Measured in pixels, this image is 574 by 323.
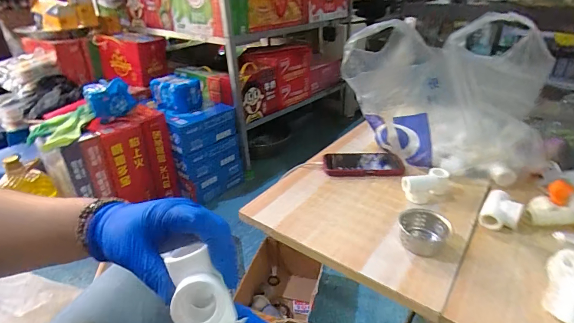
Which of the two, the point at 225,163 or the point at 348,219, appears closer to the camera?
the point at 348,219

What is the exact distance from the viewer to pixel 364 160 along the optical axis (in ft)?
2.558

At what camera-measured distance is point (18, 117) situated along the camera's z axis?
59.12 inches

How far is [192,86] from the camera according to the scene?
53.88 inches

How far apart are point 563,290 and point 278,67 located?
1.401 m

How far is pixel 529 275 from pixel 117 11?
2.126 m

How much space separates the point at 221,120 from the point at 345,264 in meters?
1.072

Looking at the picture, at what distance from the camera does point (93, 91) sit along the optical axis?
3.871ft

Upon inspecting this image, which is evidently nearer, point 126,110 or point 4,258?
point 4,258

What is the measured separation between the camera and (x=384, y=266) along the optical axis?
48.2 centimetres

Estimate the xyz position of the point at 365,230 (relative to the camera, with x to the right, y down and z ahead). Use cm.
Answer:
(12.9, 11.4, 55.8)

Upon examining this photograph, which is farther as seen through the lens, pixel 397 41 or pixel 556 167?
pixel 397 41

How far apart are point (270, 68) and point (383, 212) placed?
117.1cm

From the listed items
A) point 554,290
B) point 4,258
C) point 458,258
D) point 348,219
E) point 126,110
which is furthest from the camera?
point 126,110

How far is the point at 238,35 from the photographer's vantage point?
1415mm

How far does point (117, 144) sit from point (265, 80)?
2.428 feet

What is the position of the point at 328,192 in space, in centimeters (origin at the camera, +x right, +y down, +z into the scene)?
(8.0, 5.9, 65.0)

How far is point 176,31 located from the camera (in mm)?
1499

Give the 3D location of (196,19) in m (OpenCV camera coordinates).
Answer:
(-0.393, -0.618, 1.444)

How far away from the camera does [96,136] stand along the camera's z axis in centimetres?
112.0

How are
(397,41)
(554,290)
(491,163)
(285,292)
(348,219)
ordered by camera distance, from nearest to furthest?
(554,290) → (348,219) → (491,163) → (397,41) → (285,292)

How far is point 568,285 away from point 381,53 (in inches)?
23.49

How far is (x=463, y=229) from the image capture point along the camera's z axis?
1.809ft
